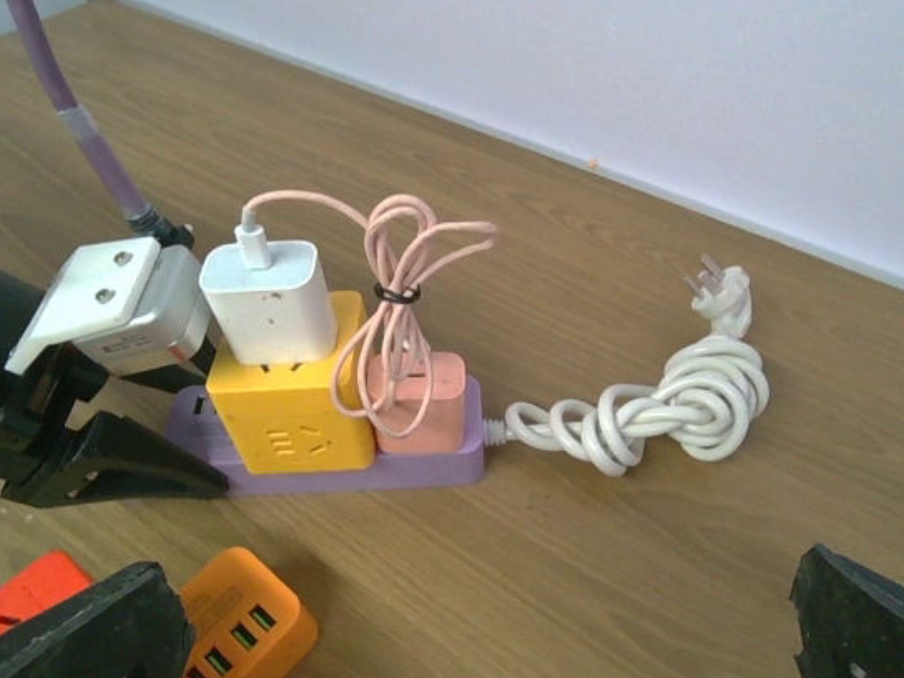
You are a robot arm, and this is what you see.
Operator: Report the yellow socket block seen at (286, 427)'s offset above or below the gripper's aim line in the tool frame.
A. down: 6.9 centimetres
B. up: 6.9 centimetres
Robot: A.
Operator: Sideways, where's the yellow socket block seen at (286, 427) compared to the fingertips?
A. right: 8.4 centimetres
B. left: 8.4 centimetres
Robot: B.
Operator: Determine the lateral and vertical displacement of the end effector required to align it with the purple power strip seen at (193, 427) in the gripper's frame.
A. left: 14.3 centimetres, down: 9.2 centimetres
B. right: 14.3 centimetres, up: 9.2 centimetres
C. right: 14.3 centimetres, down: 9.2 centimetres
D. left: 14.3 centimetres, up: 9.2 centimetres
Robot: A.
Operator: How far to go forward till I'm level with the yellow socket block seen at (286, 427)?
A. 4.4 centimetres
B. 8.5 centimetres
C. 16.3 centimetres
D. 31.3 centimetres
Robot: C.
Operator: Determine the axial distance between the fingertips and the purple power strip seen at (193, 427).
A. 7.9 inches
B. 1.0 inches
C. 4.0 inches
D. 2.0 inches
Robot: A.
